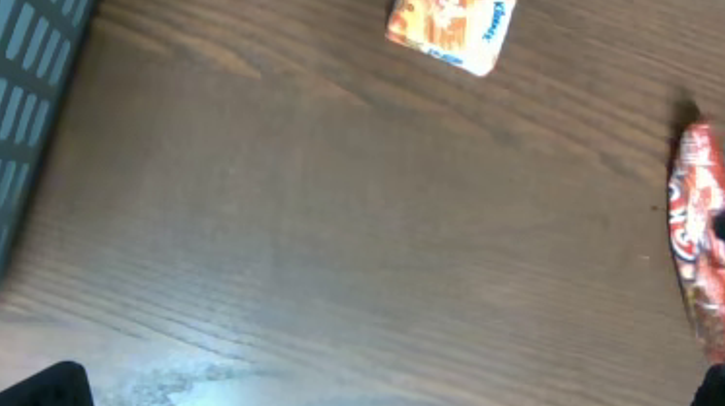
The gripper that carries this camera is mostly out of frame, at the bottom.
end effector tip to the orange snack packet at (x=451, y=12) distance:
35.3 cm
